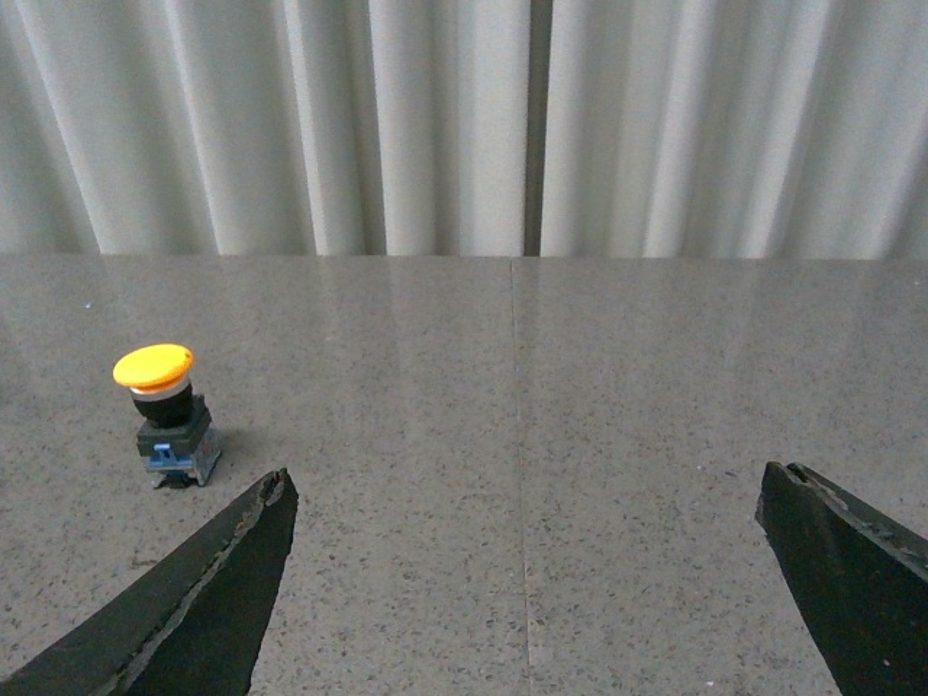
Query: After going 8 cm forward, am I still short of the yellow cap at pixel (152, 369)? Return a boolean.
Result: True
Query: teleop check: sideways distance from claw to the yellow cap at pixel (152, 369) in cm? Reply in plain English.
Result: The arm's lateral step to align the jaws with the yellow cap at pixel (152, 369) is 16.8 cm to the left.
